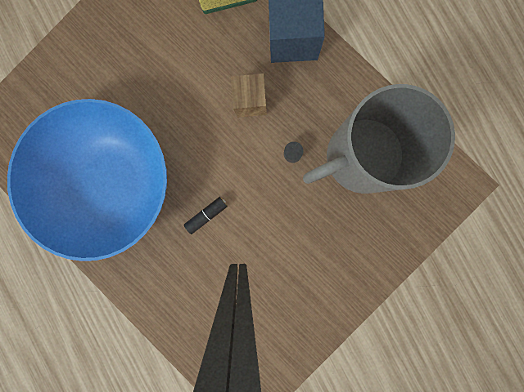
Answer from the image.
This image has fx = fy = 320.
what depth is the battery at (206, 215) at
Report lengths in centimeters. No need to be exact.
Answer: 34cm
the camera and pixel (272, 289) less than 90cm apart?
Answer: yes
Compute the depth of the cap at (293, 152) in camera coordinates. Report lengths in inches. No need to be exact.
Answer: 13in
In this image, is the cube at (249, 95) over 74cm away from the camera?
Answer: no
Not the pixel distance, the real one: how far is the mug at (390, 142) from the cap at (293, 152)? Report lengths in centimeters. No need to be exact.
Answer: 11cm
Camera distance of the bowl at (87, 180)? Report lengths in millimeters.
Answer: 361mm
